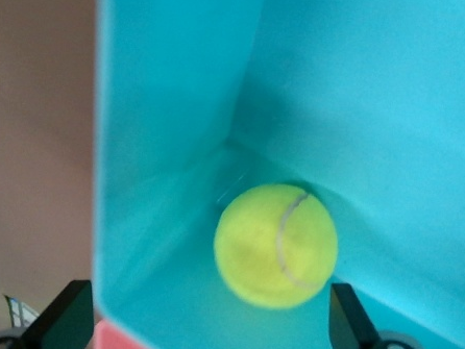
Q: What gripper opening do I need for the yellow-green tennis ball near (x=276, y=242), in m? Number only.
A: 0.065
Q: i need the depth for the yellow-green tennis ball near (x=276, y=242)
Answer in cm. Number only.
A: 19.7
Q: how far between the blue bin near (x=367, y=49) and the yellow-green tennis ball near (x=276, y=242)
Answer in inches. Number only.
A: 3.9
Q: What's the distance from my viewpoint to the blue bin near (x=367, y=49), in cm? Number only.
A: 18.0
